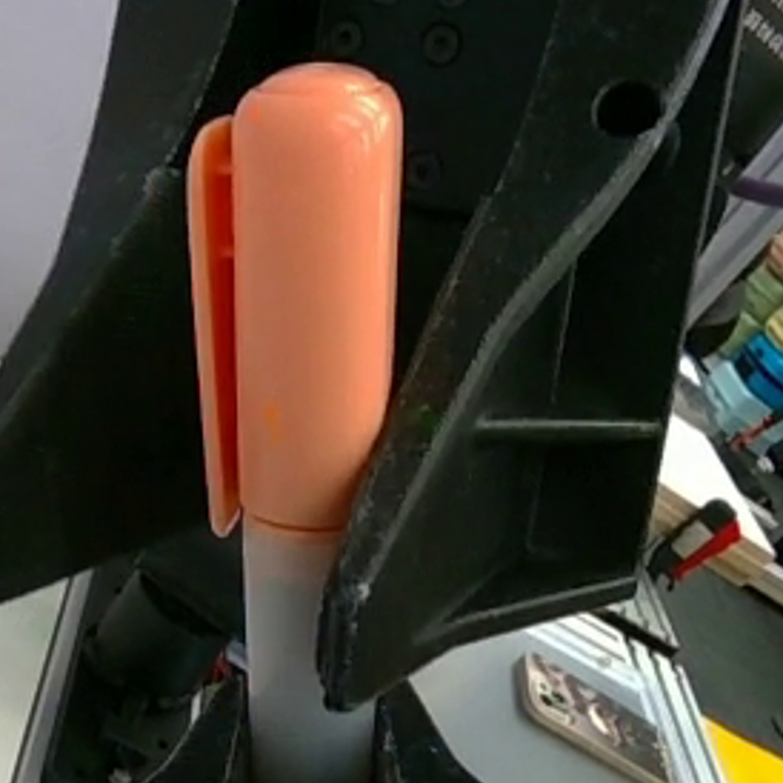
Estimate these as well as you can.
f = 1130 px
Judging by the image, how wide do you think the bright orange cap is (centimeters)? Reply in plain English.
I'd say 2 cm.
What size is the bright orange cap along its longest edge (centimeters)? Reply in plain English.
About 4 cm, I think.
Need depth of the bright orange cap from the camera. (Unit: centimeters) Reply in plain English.
It's 9 cm away.
